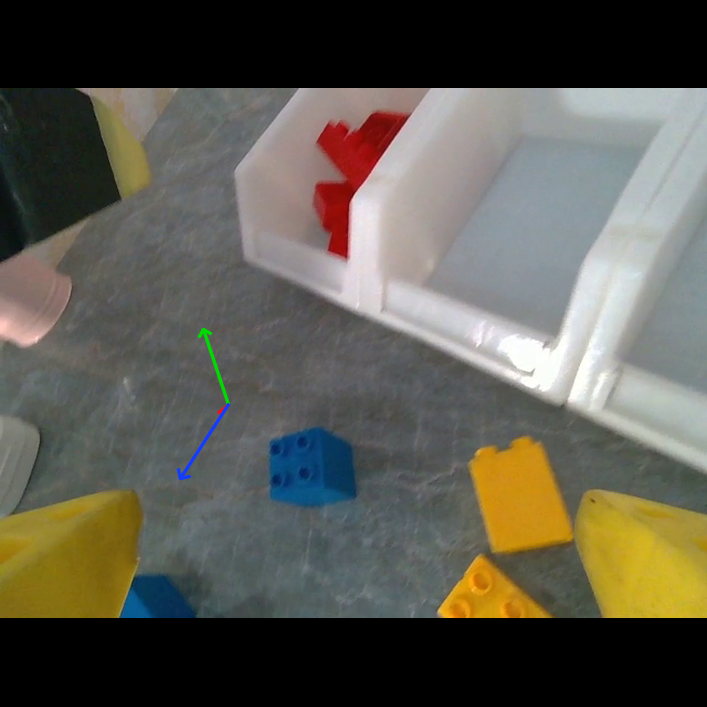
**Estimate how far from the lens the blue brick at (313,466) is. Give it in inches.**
8.5 inches

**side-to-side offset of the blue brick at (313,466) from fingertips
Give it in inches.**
0.9 inches to the left

